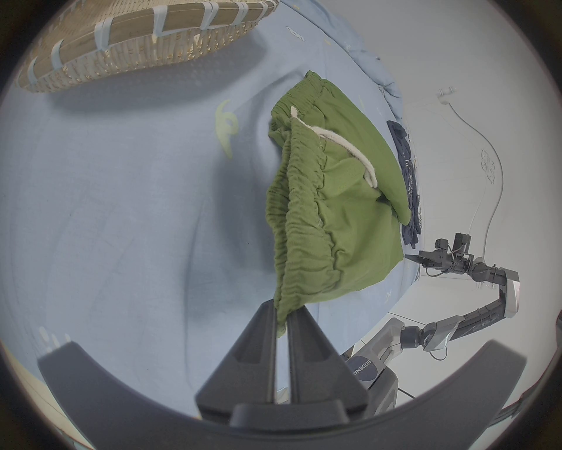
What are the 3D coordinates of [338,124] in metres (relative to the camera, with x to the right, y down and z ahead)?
(0.068, -0.120, 0.156)

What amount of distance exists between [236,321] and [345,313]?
0.186 metres

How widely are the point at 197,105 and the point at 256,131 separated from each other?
6.0 cm

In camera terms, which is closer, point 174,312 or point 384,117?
point 174,312

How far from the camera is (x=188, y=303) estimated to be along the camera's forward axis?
0.308 ft

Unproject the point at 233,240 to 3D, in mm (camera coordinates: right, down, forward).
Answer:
(-39, 12, 119)

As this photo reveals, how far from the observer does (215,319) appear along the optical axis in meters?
0.105

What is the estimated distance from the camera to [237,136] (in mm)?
120

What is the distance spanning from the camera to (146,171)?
80 mm

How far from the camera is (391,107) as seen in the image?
60.5 cm

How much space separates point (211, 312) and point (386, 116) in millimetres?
843

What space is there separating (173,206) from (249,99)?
0.128 metres

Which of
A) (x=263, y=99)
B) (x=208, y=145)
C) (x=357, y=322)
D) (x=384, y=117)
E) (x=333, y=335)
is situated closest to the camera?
(x=208, y=145)

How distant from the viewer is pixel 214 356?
0.099 metres

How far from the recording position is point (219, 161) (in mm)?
112

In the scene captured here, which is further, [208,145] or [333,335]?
[333,335]

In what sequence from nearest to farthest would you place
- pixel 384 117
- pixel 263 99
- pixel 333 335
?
pixel 263 99 < pixel 333 335 < pixel 384 117

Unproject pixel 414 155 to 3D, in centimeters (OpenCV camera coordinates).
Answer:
(97.4, -50.5, 82.6)

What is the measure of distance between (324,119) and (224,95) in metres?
0.109

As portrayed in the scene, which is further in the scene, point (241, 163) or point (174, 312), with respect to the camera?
point (241, 163)

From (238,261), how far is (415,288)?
3.606 feet

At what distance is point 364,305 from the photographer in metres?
0.258

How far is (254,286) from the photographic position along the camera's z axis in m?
0.128
